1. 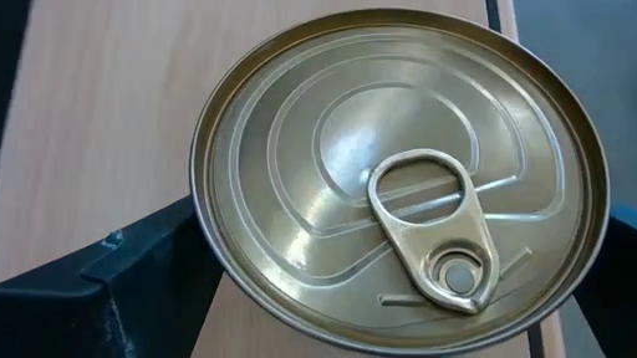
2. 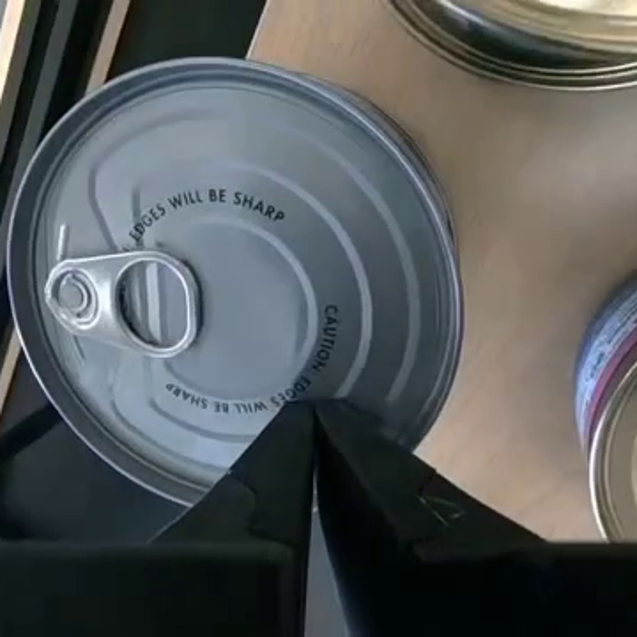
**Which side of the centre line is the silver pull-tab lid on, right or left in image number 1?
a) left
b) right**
b

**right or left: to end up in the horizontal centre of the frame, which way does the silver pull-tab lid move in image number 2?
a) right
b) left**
a

